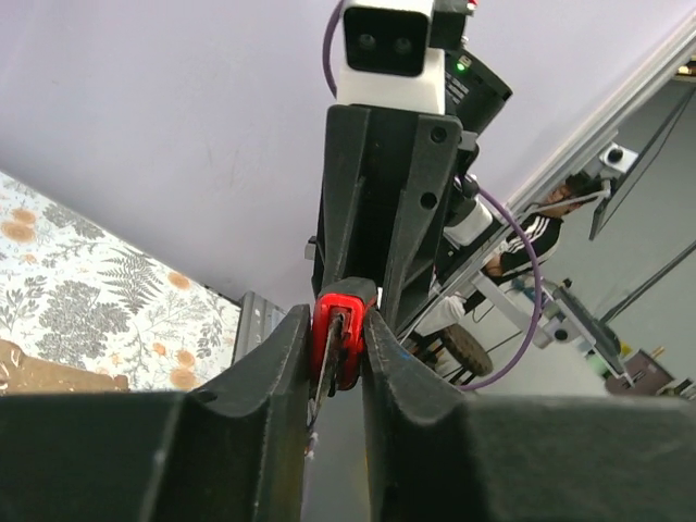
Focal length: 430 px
**the camera and the spot at column 291, row 175 more than 2 m apart? True or false?**
False.

**camera distance: the spot at column 330, row 175 less than the spot at column 146, row 137? True or false?**
True.

**i need the depth for the spot at column 476, row 353
[m]**
Roughly 1.905 m.

**The spot at column 197, row 221 closer than 0.3 m to the lens? True or false?**
False.

